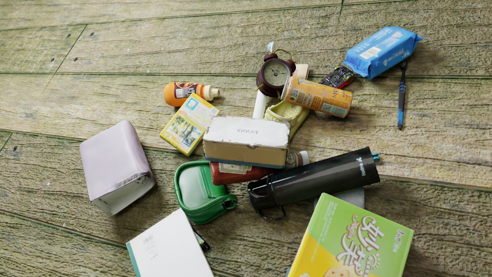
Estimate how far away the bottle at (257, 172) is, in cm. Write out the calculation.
Opposite edges: (210, 174), (309, 162)
Actual size across the view ≈ 20.7 cm
Size in pixels = √((309 - 210)² + (174 - 162)²) = 100 px
Focal length ≈ 350 px
Depth = focal length · actual size / size in pixels = 350 · 20.7 / 100 = 72.5 cm
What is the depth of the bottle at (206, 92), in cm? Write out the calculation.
Opposite edges: (163, 94), (219, 94)
Actual size across the view ≈ 15.1 cm
Size in pixels = 219 - 163 = 56 px
Depth = focal length · actual size / size in pixels = 350 · 15.1 / 56 = 94.4 cm
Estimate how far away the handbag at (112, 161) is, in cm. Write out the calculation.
Opposite edges: (99, 132), (129, 205)
Actual size across the view ≈ 19.2 cm
Size in pixels = √((129 - 99)² + (205 - 132)²) = 79 px
Depth = focal length · actual size / size in pixels = 350 · 19.2 / 79 = 85.1 cm
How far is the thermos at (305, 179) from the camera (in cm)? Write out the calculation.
Opposite edges: (252, 206), (375, 160)
Actual size across the view ≈ 25.4 cm
Size in pixels = √((375 - 252)² + (206 - 160)²) = 131 px
Depth = focal length · actual size / size in pixels = 350 · 25.4 / 131 = 67.9 cm
